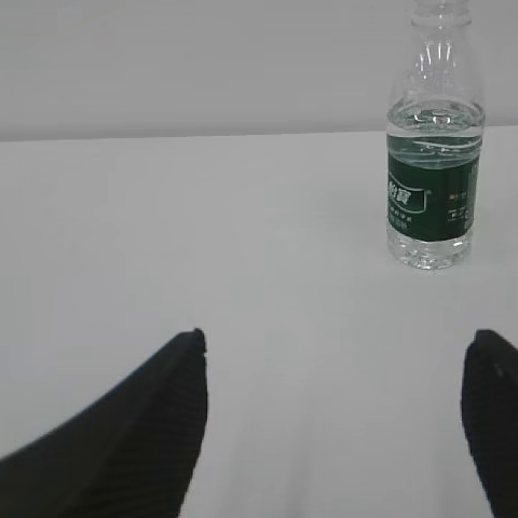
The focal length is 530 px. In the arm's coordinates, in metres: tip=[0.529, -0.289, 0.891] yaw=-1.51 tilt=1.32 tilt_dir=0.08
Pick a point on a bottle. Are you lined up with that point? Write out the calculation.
Bottle: at (435, 128)
Spot straight below the gripper: below the picture
Gap right in the picture ≈ 0.061 m
Gap up in the picture ≈ 0.204 m
Picture right, in the arm's axes = (cos(yaw), sin(yaw)) = (cos(-1.51), sin(-1.51)) = (0.061, -0.998)
Picture up, in the arm's axes = (-sin(yaw), cos(yaw)) = (0.998, 0.061)
Move = gap right * picture right + gap up * picture up = 0.061 * (0.061, -0.998) + 0.204 * (0.998, 0.061) = (0.207, -0.048) m
Goal = tip + move = (0.529, -0.289) + (0.207, -0.048) = (0.736, -0.337) m
Length of the move = sqrt(0.207^2 + (-0.048)^2) = 0.212 m
Lined up (within 0.02 m)? 0.212 >= 0.02, so no
